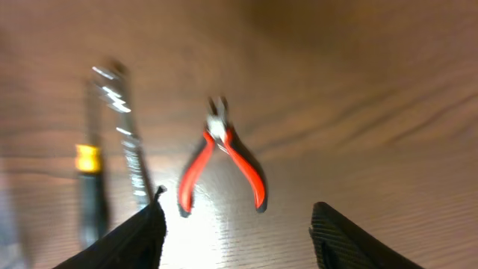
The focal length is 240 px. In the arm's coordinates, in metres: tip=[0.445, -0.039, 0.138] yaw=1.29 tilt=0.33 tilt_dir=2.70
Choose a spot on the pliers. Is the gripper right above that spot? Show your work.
Pliers: pixel (219, 135)
Spot straight below the gripper: (229, 154)
Offset right in the picture ≈ -0.009 m
Offset up in the picture ≈ 0.019 m
Picture right, in the arm's axes = (cos(yaw), sin(yaw)) = (cos(1.29), sin(1.29)) = (0.277, 0.961)
Picture up, in the arm's axes = (-sin(yaw), cos(yaw)) = (-0.961, 0.277)
Move = offset right · picture right + offset up · picture up = -0.009 · (0.277, 0.961) + 0.019 · (-0.961, 0.277) = (-0.021, -0.003) m
New position = tip + move = (0.445, -0.039) + (-0.021, -0.003) = (0.424, -0.042) m
Length of the move = √((-0.021)² + (-0.003)²) = 0.021 m
Lined up (within 0.02 m)? 0.021 ≥ 0.02, so no
